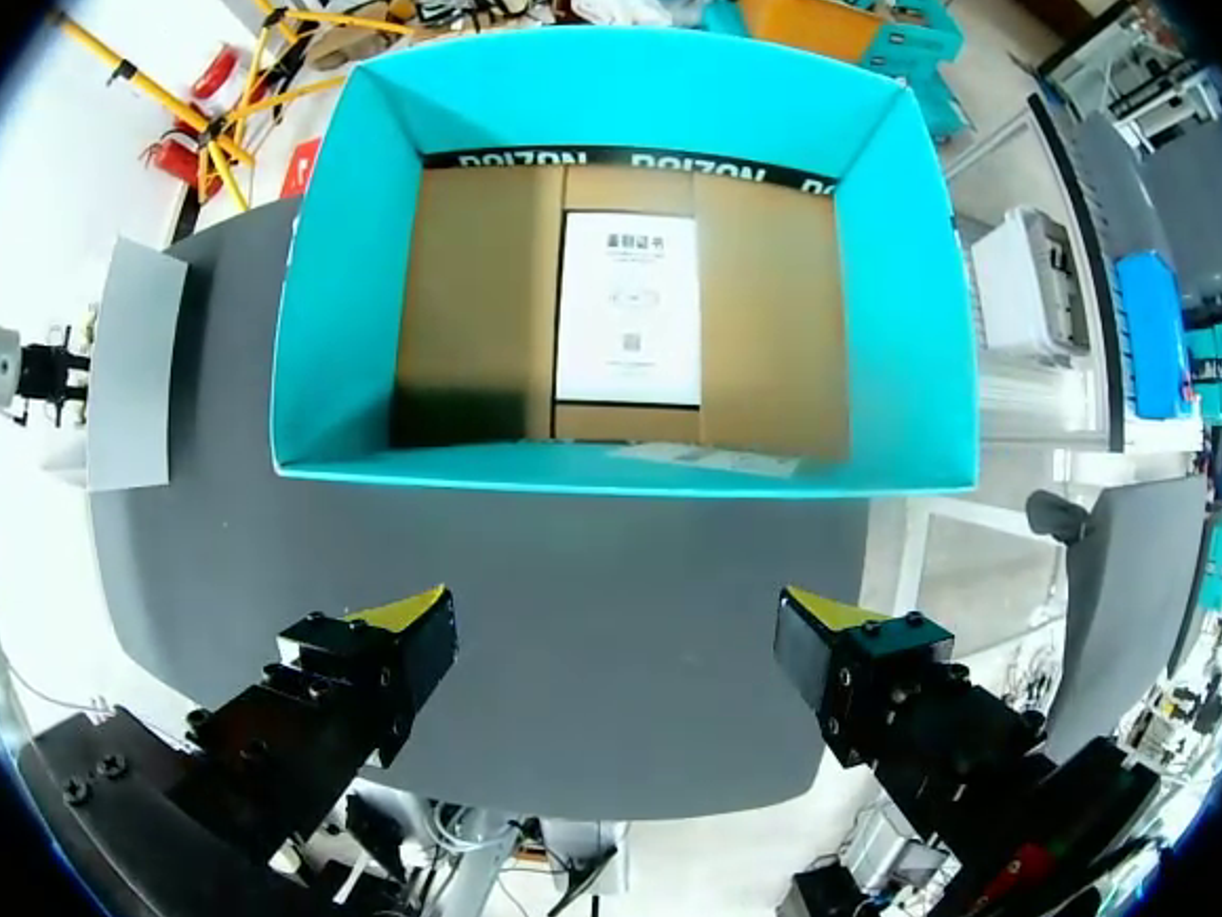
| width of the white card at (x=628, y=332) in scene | 0.111 m |
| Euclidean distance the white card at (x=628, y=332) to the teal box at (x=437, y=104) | 0.248 m |
